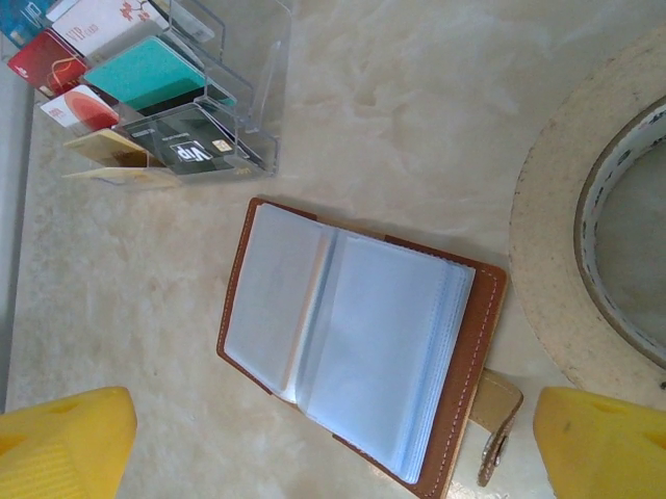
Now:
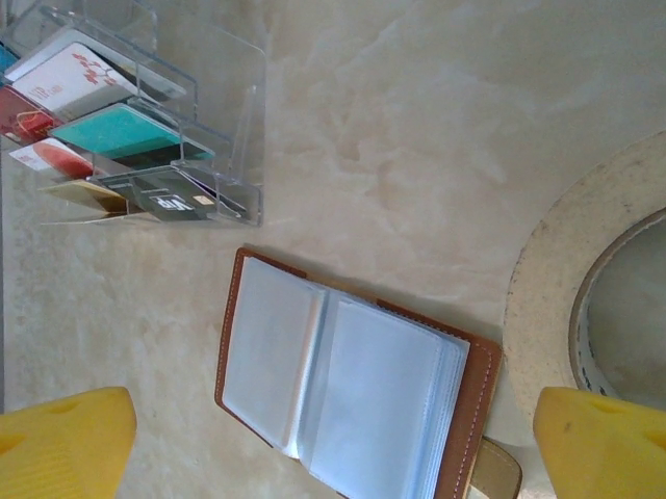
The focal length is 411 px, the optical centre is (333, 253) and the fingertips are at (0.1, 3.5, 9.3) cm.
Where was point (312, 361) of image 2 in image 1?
[316, 301]
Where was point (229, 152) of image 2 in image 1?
[250, 101]
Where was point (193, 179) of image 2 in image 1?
[213, 119]
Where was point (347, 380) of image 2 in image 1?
[350, 316]
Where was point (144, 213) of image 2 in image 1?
[163, 168]
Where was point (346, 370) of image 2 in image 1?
[349, 307]
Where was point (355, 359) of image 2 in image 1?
[360, 294]
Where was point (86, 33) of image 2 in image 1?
out of view
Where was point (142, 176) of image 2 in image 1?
[164, 118]
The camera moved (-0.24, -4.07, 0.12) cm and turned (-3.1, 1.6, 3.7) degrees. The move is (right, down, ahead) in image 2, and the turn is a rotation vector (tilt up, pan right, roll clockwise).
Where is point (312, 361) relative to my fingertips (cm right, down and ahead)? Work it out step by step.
In image 1: (316, 301)
Lens distortion: small
With the camera's turn undone = (316, 301) rotated by (3.1, -1.6, -3.7) degrees = (307, 280)
Parallax in y = 280 - 361 = -81 px
Pixels from centre = 280 - 253 = 27 px
Depth = (focal length * move down - pixels from centre * move ahead) / parallax = (411 * (-4.07) - 27 * 0.12) / (-81) = (-1672.77 - 3.24) / (-81) = -1676.01 / (-81) = 20.7 cm
Right of the camera = (x - centre x) * depth / focal length = (312 - 333) * 20.7 / 411 = -1.1 cm
Down from the camera = (y - centre y) * depth / focal length = (361 - 253) * 20.7 / 411 = 5.4 cm
From the fingertips = (right, down, depth) - fingertips = (-1.1, 5.4, 20.7) - (0.1, 3.5, 9.3) = (-1.2, 1.9, 11.4) cm
Between the fingers? no
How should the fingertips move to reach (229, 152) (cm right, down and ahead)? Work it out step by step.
In image 1: (250, 101)
Lens distortion: small
With the camera's turn undone = (250, 101) rotated by (3.1, -1.6, -3.7) degrees = (225, 80)
Parallax in y = 80 - 152 = -72 px
Pixels from centre = 80 - 253 = -173 px
Depth = (focal length * move down - pixels from centre * move ahead) / parallax = (411 * (-4.07) - (-173) * 0.12) / (-72) = (-1672.77 - (-20.76)) / (-72) = -1652.01 / (-72) = 22.9 cm
Right of the camera = (x - centre x) * depth / focal length = (229 - 333) * 22.9 / 411 = -5.8 cm
Down from the camera = (y - centre y) * depth / focal length = (152 - 253) * 22.9 / 411 = -5.6 cm
From the fingertips = (right, down, depth) - fingertips = (-5.8, -5.6, 22.9) - (0.1, 3.5, 9.3) = (-5.9, -9.1, 13.6) cm
Between the fingers? no
